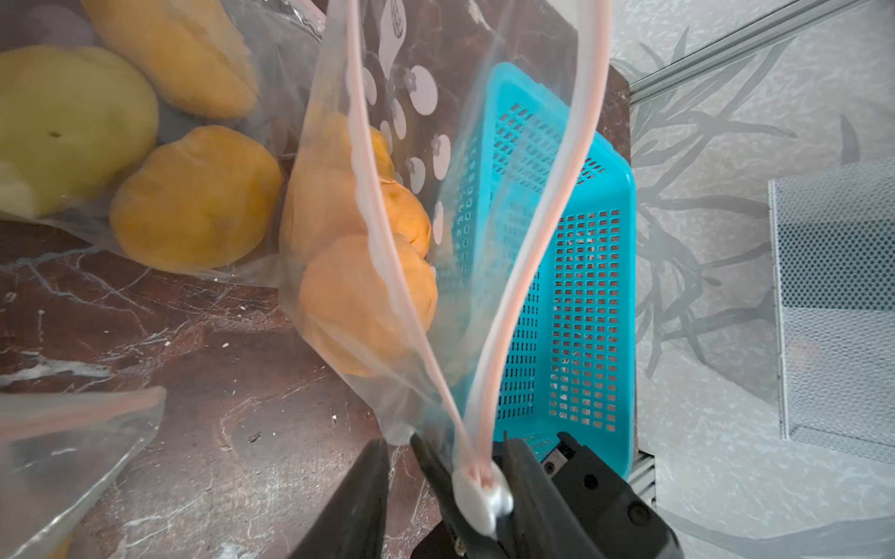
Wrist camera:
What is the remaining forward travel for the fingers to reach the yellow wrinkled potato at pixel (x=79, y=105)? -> Estimated 93 mm.
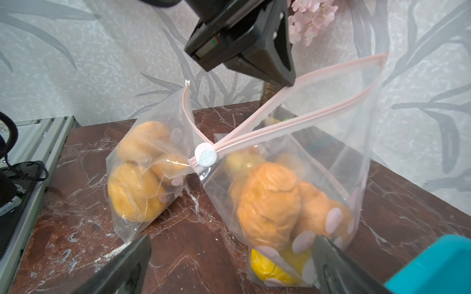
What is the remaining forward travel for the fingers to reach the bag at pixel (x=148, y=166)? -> Estimated 117 mm.
